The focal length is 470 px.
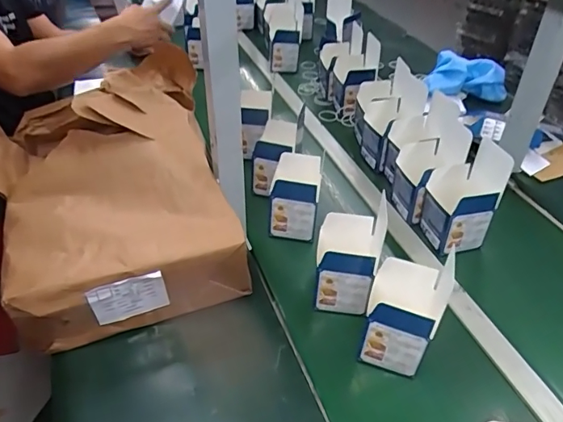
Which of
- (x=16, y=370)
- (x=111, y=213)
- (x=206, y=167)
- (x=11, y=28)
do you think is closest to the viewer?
(x=111, y=213)

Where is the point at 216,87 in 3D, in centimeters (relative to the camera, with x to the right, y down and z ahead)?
(-8.5, -16.1, 61.3)

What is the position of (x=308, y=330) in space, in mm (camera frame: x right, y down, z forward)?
(43, 189, 756)

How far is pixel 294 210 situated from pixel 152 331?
0.935ft

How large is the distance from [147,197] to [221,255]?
5.63 inches

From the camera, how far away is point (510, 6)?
2059 mm

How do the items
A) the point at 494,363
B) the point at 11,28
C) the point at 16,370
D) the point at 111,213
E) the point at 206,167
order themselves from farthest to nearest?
the point at 16,370 → the point at 11,28 → the point at 206,167 → the point at 111,213 → the point at 494,363

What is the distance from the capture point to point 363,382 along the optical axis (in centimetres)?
69.2

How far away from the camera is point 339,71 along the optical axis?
111.6 centimetres

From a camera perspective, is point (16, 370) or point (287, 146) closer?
point (287, 146)

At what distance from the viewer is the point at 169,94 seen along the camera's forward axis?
3.117 ft

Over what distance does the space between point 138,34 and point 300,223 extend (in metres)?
0.53

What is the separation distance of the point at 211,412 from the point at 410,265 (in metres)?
0.31

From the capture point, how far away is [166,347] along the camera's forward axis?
698 millimetres

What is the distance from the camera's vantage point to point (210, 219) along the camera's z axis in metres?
0.66

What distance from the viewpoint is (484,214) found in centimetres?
74.9

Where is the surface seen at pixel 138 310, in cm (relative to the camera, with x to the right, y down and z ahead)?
(-19.5, 13.5, 64.9)

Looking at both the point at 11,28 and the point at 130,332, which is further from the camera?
the point at 11,28

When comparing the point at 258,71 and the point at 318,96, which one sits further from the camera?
the point at 258,71

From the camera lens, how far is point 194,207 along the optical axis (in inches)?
26.61

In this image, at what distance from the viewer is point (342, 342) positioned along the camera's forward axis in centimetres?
72.3

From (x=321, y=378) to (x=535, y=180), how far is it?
566 mm

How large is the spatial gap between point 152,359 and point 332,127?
665 mm
